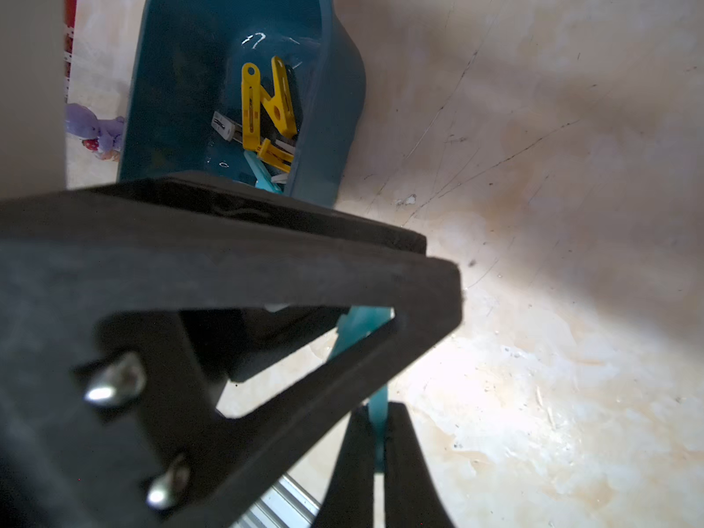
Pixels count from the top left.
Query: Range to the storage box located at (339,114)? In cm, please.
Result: Maybe 17.8cm.
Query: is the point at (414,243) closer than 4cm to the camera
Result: Nope.
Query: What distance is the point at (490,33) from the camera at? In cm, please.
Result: I'd say 16.7cm.
